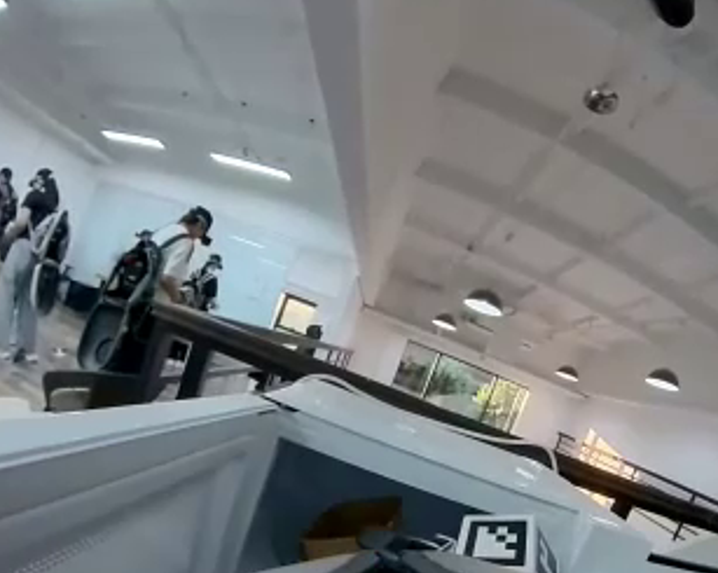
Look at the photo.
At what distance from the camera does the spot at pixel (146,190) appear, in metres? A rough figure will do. 5.59 metres.
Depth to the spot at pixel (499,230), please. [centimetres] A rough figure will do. 513 centimetres.
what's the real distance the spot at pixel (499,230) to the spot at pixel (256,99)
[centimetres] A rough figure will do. 385 centimetres.
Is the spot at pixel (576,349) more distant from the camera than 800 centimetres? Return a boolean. False
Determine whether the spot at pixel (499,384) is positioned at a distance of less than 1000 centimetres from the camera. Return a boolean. True
